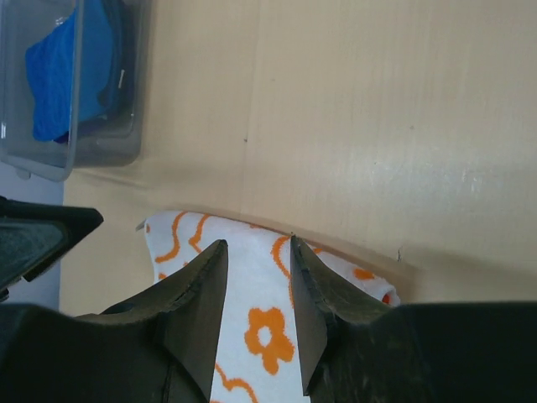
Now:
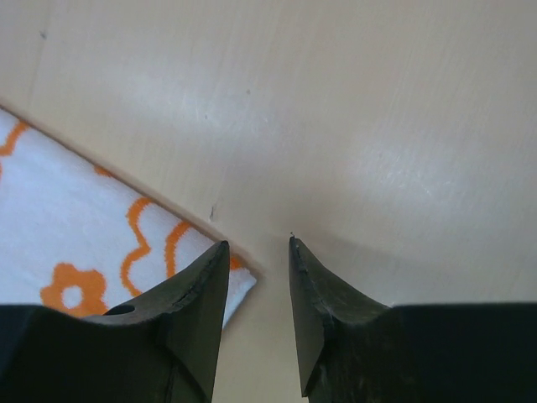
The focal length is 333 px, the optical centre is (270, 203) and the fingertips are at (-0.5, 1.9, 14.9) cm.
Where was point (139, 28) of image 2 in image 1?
[308, 109]
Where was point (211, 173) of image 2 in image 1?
[391, 215]
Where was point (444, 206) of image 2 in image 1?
out of view
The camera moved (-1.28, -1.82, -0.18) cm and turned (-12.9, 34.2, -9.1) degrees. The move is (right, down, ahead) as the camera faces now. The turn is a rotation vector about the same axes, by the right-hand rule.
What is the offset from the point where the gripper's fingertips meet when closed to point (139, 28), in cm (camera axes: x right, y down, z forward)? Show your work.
Same point in image 1: (308, 109)
Lens distortion: small
Without the rotation = (308, 109) rotated by (12.9, -34.2, 9.1) degrees = (114, -6)
Shift in y = -6 − 28 = -34 px
Pixels from centre = -6 − 203 = -209 px
Depth = (focal length × move down − pixels from centre × move ahead) ÷ shift = (333 × (-1.82) − (-209) × (-0.18)) ÷ (-34) = (-606.06 − 37.62) ÷ (-34) = -643.68 ÷ (-34) = 18.9 cm
Right of the camera ≈ -7.5 cm
Down from the camera ≈ -10.1 cm
From the fingertips = (right, down, depth) − fingertips = (-7.5, -10.1, 18.9) − (-0.5, 1.9, 14.9) = (-7.0, -12.0, 4.0) cm
Would the fingertips close on that exact spot? no
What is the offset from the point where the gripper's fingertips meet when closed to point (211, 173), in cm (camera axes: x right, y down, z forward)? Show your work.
Same point in image 1: (391, 215)
Lens distortion: small
Without the rotation = (391, 215) rotated by (12.9, -34.2, 9.1) degrees = (189, 141)
Shift in y = 141 − 173 = -32 px
Pixels from centre = 141 − 203 = -62 px
Depth = (focal length × move down − pixels from centre × move ahead) ÷ shift = (333 × (-1.82) − (-62) × (-0.18)) ÷ (-32) = (-606.06 − 11.16) ÷ (-32) = -617.22 ÷ (-32) = 19.3 cm
Right of the camera = (x − centre x) × depth ÷ focal length = (211 − 270) × 19.3 ÷ 333 = -3.4 cm
Down from the camera = (y − centre y) × depth ÷ focal length = (173 − 203) × 19.3 ÷ 333 = -1.7 cm
From the fingertips = (right, down, depth) − fingertips = (-3.4, -1.7, 19.3) − (-0.5, 1.9, 14.9) = (-2.9, -3.6, 4.4) cm
Would the fingertips close on that exact spot? no
